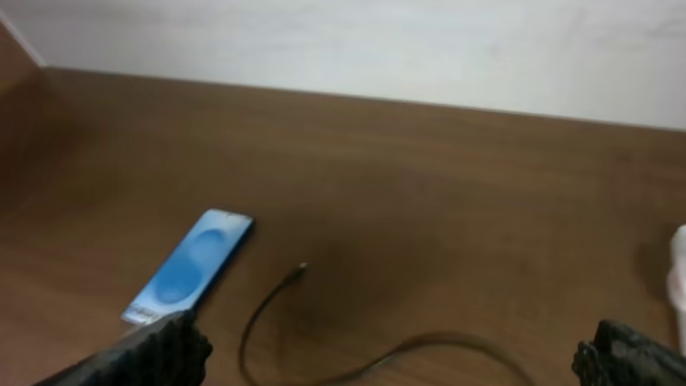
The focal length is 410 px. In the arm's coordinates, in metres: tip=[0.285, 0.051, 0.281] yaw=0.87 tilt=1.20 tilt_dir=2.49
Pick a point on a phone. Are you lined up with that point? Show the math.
Phone: at (180, 282)
Where the gripper would land if lowered vertically: below the picture
Gap right in the picture ≈ -0.276 m
Gap up in the picture ≈ 0.196 m
Picture right, in the arm's axes = (cos(yaw), sin(yaw)) = (cos(0.87), sin(0.87)) = (0.645, 0.764)
Picture up, in the arm's axes = (-sin(yaw), cos(yaw)) = (-0.764, 0.645)
Move = gap right × picture right + gap up × picture up = -0.276 × (0.645, 0.764) + 0.196 × (-0.764, 0.645) = (-0.328, -0.084) m
Goal = tip + move = (0.285, 0.051) + (-0.328, -0.084) = (-0.043, -0.033) m
Length of the move = √((-0.328)² + (-0.084)²) = 0.339 m
Lined up (within 0.02 m)? 0.339 ≥ 0.02, so no
